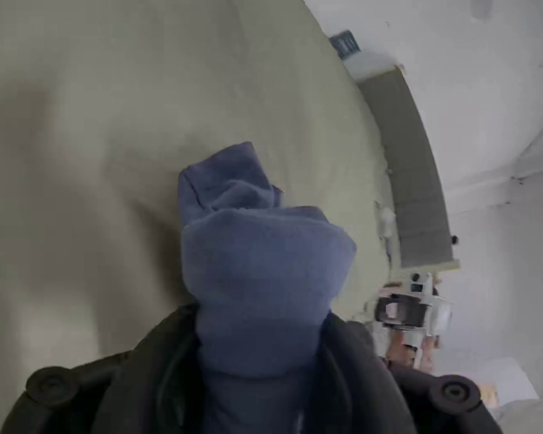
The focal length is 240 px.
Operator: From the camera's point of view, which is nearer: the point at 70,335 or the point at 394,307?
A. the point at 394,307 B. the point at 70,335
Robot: B
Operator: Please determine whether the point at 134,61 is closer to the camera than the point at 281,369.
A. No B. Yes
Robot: A
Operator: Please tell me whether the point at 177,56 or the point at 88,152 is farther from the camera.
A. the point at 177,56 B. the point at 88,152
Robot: A
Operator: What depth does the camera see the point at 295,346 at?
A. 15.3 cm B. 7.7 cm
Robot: B
